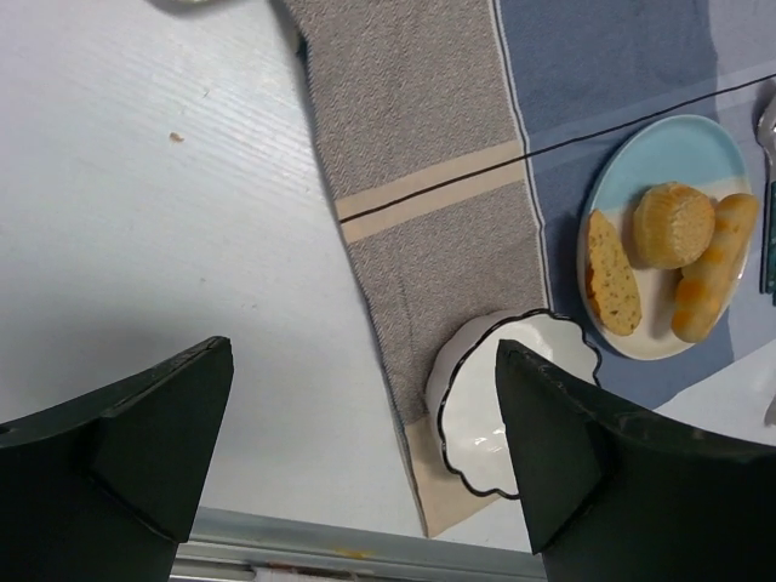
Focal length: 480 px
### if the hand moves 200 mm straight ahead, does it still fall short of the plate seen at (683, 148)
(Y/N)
Y

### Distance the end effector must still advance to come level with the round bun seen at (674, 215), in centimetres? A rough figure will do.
About 19 cm along the axis.

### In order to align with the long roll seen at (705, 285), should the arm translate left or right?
My answer: right.

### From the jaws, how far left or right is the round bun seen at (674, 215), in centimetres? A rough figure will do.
Something like 23 cm to the right.

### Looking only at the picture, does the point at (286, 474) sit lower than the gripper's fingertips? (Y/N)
Y.

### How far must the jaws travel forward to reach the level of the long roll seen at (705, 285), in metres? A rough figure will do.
Roughly 0.17 m.

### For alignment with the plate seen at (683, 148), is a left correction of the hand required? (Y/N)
N

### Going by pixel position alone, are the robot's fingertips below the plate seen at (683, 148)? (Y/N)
Y.

